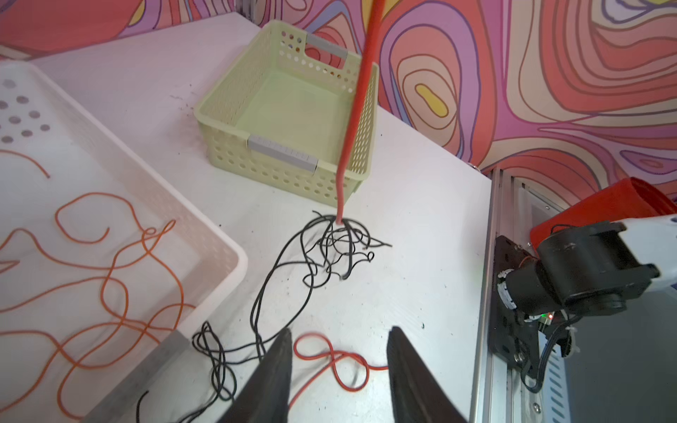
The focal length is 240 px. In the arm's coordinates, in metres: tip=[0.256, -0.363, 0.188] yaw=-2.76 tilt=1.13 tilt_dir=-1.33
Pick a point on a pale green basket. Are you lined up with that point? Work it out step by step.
Pale green basket: at (273, 113)
Going straight down, the gripper lands at: (283, 376)
Gap right in the image ≈ -0.069 m
Gap up in the image ≈ 0.358 m
Image right, in the arm's axes = (cos(yaw), sin(yaw)) = (cos(-2.76), sin(-2.76)) = (-0.928, -0.372)
Image up, in the arm's axes = (-sin(yaw), cos(yaw)) = (0.372, -0.928)
Move = gap right × image right + gap up × image up = -0.069 × (-0.928, -0.372) + 0.358 × (0.372, -0.928) = (0.197, -0.307) m
Goal = tip + move = (0.256, -0.363) + (0.197, -0.307) = (0.453, -0.670) m
Length of the move = √(0.197² + (-0.307)²) = 0.365 m
Lined up (within 0.02 m)? 0.365 ≥ 0.02, so no
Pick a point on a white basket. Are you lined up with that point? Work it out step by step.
White basket: at (88, 162)
Going straight down, the gripper lands at: (283, 376)
Gap right in the image ≈ -0.248 m
Gap up in the image ≈ 0.187 m
Image right, in the arm's axes = (cos(yaw), sin(yaw)) = (cos(-2.76), sin(-2.76)) = (-0.928, -0.372)
Image up, in the arm's axes = (-sin(yaw), cos(yaw)) = (0.372, -0.928)
Move = gap right × image right + gap up × image up = -0.248 × (-0.928, -0.372) + 0.187 × (0.372, -0.928) = (0.300, -0.081) m
Goal = tip + move = (0.256, -0.363) + (0.300, -0.081) = (0.556, -0.444) m
Length of the move = √(0.300² + (-0.081)²) = 0.311 m
Lined up (within 0.02 m)? 0.311 ≥ 0.02, so no
